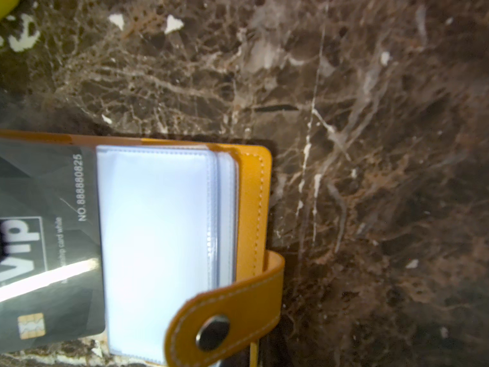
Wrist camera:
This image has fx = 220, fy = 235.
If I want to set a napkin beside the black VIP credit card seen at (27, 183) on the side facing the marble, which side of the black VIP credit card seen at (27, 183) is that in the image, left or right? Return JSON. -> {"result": "right"}
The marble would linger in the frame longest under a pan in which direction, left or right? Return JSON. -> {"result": "right"}
